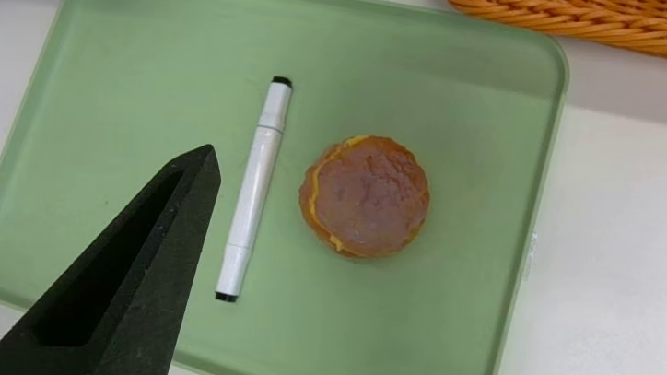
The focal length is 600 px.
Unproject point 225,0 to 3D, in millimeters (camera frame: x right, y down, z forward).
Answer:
(-80, -140, 459)

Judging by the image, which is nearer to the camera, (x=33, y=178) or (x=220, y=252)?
(x=220, y=252)

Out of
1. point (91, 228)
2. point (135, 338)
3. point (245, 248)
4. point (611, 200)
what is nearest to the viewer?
point (135, 338)

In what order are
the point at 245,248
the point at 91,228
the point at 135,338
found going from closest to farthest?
the point at 135,338 → the point at 245,248 → the point at 91,228

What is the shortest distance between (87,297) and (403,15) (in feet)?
1.195

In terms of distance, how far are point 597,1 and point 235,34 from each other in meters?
0.254

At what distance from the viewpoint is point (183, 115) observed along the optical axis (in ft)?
1.460

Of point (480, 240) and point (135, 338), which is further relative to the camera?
point (480, 240)

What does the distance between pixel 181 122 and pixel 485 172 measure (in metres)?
0.220

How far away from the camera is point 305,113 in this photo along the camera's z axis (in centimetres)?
41.9

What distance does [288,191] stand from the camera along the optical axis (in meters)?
0.410

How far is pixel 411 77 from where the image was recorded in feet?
1.327

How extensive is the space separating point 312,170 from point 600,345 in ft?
0.653

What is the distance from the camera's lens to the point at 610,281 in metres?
0.342

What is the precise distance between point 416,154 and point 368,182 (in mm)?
69

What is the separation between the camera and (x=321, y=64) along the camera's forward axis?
1.394ft

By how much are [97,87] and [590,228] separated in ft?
1.211

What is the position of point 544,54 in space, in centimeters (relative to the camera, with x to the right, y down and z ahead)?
(13.9, -8.8, 38.2)

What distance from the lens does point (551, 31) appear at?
0.304m

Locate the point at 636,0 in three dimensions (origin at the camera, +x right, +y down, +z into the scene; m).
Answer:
(0.191, -0.119, 0.360)

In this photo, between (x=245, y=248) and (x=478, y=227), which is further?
(x=245, y=248)

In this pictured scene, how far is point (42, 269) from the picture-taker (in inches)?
17.65

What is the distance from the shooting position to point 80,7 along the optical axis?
493 millimetres
